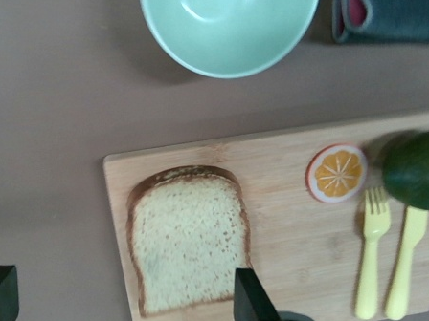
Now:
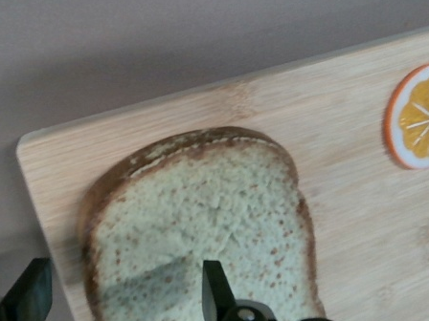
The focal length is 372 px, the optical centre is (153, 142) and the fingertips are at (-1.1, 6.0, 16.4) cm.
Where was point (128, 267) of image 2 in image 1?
[148, 227]
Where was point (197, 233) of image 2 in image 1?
[184, 217]
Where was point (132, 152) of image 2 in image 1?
[159, 172]
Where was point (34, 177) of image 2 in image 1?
[110, 177]
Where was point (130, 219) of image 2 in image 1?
[152, 205]
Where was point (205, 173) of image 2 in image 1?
[191, 188]
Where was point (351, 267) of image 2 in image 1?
[280, 253]
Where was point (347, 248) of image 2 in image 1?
[278, 241]
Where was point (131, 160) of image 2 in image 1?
[156, 177]
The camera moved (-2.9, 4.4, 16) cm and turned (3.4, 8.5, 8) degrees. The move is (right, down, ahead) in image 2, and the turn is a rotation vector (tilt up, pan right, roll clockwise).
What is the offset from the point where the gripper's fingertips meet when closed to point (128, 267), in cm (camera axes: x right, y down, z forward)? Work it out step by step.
In image 1: (148, 227)
Lens distortion: small
Without the rotation = (148, 227) rotated by (-3.4, -8.5, -8) degrees = (106, 255)
Shift in x = 106 − 128 = -22 px
Pixels from centre = 106 − 153 = -47 px
Depth = (focal length × move right − pixels from centre × move ahead) ÷ shift = (372 × (-2.9) − (-47) × 16) ÷ (-22) = (-1078.8 − (-752)) ÷ (-22) = -326.8 ÷ (-22) = 14.9 cm
Right of the camera = (x − centre x) × depth ÷ focal length = (128 − 153) × 14.9 ÷ 372 = -1.0 cm
Down from the camera = (y − centre y) × depth ÷ focal length = (267 − 142) × 14.9 ÷ 372 = 5.0 cm
From the fingertips = (right, down, depth) − fingertips = (-1.0, 5.0, 14.9) − (-1.1, 6.0, 16.4) = (0.1, -1.0, -1.5) cm
Between the fingers? maybe
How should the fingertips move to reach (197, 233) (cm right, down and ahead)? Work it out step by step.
In image 1: (184, 217)
Lens distortion: small
Without the rotation = (184, 217) rotated by (-3.4, -8.5, -8) degrees = (141, 239)
Shift in x = 141 − 197 = -56 px
Pixels from centre = 141 − 153 = -12 px
Depth = (focal length × move right − pixels from centre × move ahead) ÷ shift = (372 × (-2.9) − (-12) × 16) ÷ (-56) = (-1078.8 − (-192)) ÷ (-56) = -886.8 ÷ (-56) = 15.8 cm
Right of the camera = (x − centre x) × depth ÷ focal length = (197 − 153) × 15.8 ÷ 372 = 1.9 cm
Down from the camera = (y − centre y) × depth ÷ focal length = (233 − 142) × 15.8 ÷ 372 = 3.9 cm
From the fingertips = (right, down, depth) − fingertips = (1.9, 3.9, 15.8) − (-1.1, 6.0, 16.4) = (3.0, -2.1, -0.6) cm
Between the fingers? no
